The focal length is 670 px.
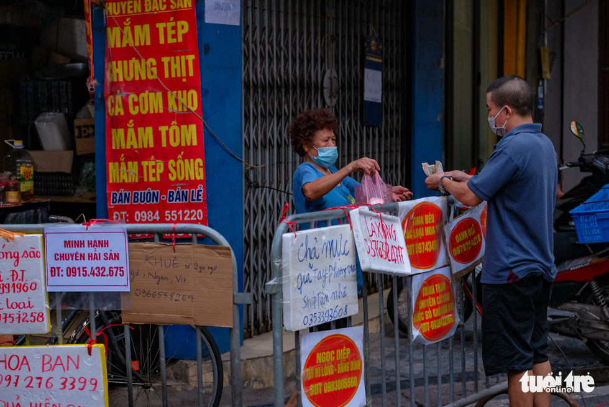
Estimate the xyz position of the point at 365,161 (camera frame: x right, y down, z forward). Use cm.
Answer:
(33, -22, 355)

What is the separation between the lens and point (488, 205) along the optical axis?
3543mm

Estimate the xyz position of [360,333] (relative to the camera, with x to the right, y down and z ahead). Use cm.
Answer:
(28, 65, 334)

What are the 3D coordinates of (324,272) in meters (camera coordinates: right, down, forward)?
(0.09, 0.32, 3.13)

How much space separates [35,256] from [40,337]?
1462 mm

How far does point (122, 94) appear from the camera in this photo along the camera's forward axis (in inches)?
187

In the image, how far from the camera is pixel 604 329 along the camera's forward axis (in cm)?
499

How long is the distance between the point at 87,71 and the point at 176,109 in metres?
1.31

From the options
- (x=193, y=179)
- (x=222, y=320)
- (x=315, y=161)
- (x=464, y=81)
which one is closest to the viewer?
(x=222, y=320)

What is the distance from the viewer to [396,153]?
7.52 metres

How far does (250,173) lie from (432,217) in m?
1.96

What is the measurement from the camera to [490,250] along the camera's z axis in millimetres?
3518

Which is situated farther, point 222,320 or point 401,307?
point 401,307

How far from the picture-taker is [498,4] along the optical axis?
31.2 feet

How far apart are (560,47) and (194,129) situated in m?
8.40

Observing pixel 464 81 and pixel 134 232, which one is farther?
pixel 464 81

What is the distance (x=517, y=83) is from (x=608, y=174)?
232cm

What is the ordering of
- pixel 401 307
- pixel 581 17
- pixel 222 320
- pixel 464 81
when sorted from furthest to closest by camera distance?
pixel 581 17, pixel 464 81, pixel 401 307, pixel 222 320

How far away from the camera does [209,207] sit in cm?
480

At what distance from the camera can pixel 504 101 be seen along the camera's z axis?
3.52m

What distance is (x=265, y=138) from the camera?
5.50 m

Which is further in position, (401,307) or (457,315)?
(401,307)

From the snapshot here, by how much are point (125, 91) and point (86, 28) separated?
25.4 inches
